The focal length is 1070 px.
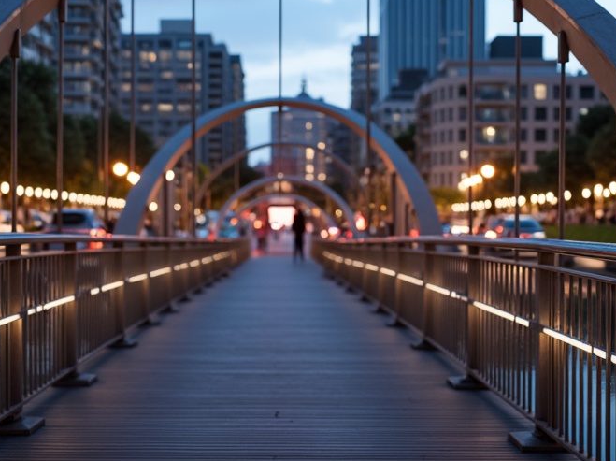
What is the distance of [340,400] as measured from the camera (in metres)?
7.23

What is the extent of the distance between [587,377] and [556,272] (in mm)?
779

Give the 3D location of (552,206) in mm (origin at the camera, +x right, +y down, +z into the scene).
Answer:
(17587, -1760, 77011)

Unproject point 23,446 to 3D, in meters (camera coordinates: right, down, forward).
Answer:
(-1.49, 1.13, 5.60)

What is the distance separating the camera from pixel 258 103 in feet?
118

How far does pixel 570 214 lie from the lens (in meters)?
79.6

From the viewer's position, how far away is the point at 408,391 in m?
7.63

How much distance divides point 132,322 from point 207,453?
21.8 ft

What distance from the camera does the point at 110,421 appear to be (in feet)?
20.8

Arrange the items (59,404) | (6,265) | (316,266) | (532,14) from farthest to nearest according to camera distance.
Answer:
(316,266), (532,14), (59,404), (6,265)

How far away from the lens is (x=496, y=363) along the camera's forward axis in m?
6.84

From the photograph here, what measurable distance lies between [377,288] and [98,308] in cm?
782

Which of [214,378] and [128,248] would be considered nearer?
[214,378]

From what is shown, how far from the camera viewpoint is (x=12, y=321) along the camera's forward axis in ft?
19.4

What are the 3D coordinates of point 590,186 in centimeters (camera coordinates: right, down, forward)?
(1721, -269, 6540)

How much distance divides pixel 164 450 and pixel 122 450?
212 millimetres

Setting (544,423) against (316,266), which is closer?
(544,423)

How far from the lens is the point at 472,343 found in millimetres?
7722

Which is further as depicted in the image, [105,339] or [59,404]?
[105,339]

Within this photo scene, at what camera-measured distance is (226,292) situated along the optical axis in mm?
21517

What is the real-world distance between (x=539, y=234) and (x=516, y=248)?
32.7 m

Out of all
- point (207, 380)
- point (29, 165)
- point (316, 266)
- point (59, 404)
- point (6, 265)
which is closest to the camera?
point (6, 265)

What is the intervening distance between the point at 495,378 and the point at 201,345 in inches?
180
